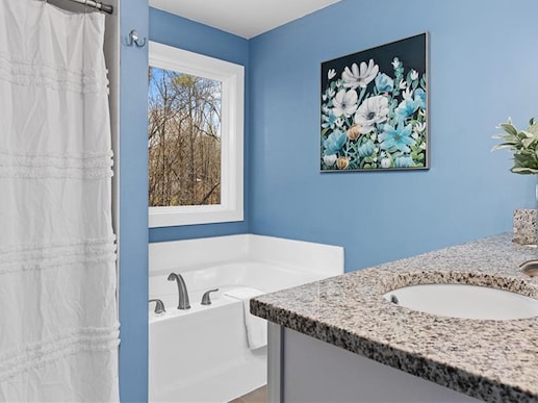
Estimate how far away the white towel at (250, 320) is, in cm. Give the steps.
Endpoints: (239, 286), (266, 346)
Real size ≈ 39.2 cm
Size in pixels = sqrt((266 - 239)^2 + (346 - 286)^2) = 66 px
Focal length ≈ 400 px
Depth = focal length * real size / size in pixels = 400 * 39.2 / 66 = 237.6 cm
